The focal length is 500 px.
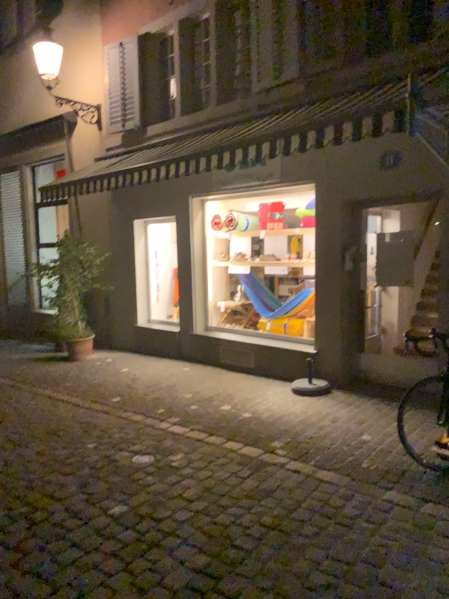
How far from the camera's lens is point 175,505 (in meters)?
3.25

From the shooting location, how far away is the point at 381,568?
101 inches

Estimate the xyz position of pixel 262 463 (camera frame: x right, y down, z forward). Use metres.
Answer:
(0.30, 1.32, 3.85)

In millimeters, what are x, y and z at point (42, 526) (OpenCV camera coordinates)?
(-1104, 1420, 3025)

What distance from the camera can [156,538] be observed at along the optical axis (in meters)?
2.88

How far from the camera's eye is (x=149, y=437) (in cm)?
448

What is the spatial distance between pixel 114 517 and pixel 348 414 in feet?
8.24

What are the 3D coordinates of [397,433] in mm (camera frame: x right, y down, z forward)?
(1269, 1020, 3625)

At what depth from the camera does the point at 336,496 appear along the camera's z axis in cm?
332

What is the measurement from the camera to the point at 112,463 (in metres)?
3.94

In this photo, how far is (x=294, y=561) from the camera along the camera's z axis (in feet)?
8.62

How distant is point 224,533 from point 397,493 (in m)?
1.23

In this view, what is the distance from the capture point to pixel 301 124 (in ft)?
14.8

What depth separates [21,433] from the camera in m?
4.62
